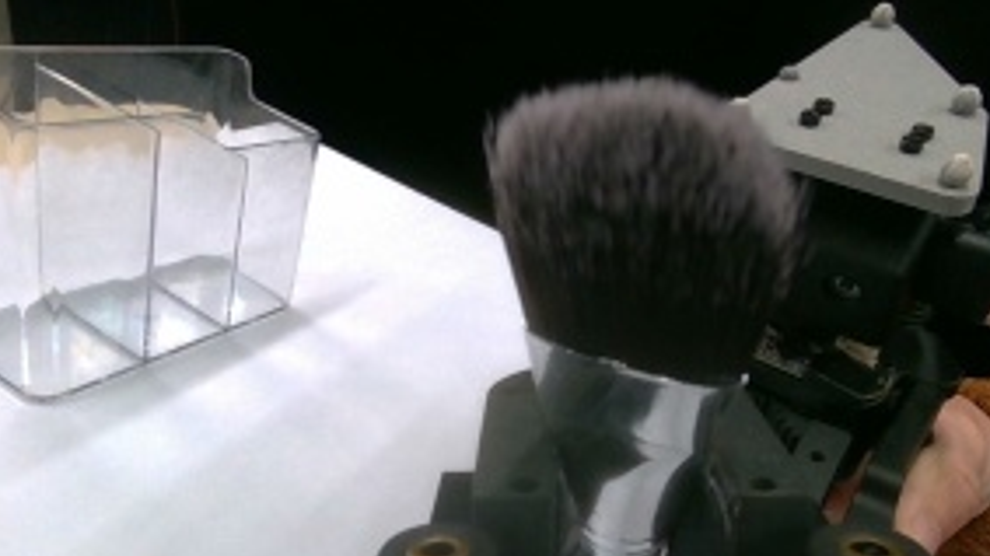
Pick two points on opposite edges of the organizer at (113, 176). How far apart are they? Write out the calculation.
True size: about 12.1 cm
Opposite edges: (108, 50), (108, 379)
Size in pixels = 379 - 50 = 329 px
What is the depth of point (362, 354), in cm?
34.5
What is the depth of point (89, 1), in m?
1.072
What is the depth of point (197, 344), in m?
0.314
